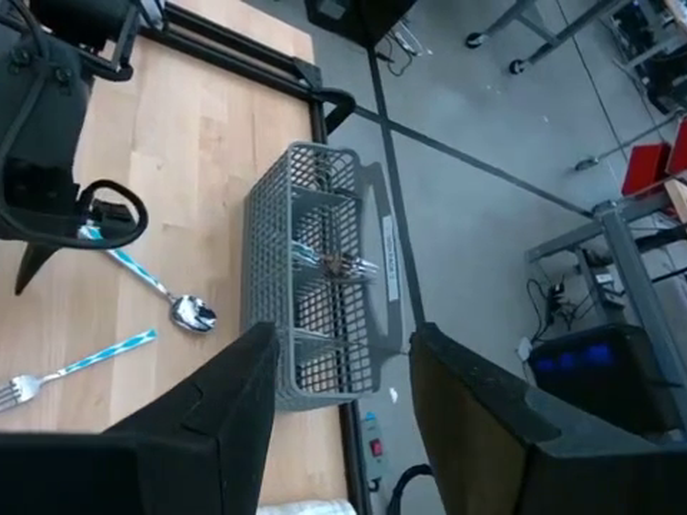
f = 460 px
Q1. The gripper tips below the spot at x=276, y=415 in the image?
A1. no

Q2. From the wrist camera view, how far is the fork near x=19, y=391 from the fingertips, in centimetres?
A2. approx. 43.4 cm

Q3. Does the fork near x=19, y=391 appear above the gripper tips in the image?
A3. no

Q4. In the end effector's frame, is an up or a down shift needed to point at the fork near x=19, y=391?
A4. down

